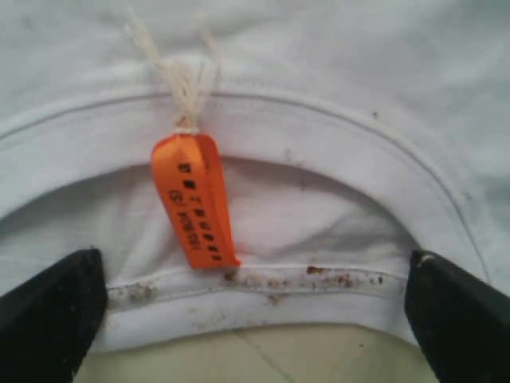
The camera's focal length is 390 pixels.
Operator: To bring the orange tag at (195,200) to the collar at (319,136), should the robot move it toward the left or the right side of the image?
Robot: right
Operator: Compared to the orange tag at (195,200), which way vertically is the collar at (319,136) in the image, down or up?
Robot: up
